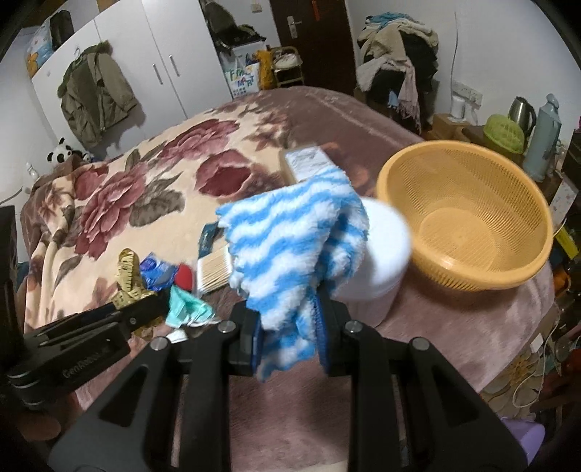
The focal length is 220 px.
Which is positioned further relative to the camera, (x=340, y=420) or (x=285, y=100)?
(x=285, y=100)

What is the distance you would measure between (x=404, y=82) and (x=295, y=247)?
62.99 inches

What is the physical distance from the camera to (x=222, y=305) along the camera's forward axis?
12.83 inches

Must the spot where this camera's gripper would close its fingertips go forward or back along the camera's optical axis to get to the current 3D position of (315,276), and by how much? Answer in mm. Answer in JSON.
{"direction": "back", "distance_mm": 24}

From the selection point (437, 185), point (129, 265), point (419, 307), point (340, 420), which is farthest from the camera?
point (437, 185)

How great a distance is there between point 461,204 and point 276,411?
43.5 centimetres

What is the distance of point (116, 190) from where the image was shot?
2.465 ft

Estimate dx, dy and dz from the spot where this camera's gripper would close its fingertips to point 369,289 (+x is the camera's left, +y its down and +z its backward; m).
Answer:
(-0.064, 0.010, -0.035)

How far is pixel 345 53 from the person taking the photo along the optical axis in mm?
1851

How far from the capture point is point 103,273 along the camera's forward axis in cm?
45.4

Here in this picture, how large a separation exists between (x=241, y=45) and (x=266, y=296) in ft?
6.424

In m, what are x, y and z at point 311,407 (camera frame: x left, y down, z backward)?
(-0.028, 0.199, -0.194)

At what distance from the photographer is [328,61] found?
1870 mm

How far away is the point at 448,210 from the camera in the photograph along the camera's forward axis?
32.5 cm

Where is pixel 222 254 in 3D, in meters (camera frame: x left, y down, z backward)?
(0.109, 0.039, -0.361)

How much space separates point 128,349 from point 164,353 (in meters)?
0.057

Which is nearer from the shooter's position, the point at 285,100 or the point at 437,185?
the point at 437,185

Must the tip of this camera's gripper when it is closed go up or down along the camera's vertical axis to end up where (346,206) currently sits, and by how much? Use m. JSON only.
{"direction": "up", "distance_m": 0.050}

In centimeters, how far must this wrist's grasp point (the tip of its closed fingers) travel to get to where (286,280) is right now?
4.1

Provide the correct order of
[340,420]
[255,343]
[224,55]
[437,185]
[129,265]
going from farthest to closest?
[224,55], [437,185], [340,420], [129,265], [255,343]

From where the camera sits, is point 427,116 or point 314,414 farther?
point 427,116

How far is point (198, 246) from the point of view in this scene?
0.418 meters

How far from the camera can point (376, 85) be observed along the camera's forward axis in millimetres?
1222

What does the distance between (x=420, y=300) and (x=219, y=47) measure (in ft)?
6.191

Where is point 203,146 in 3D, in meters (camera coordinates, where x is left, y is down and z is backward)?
(0.312, -0.316, -0.747)

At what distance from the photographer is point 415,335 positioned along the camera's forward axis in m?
0.222
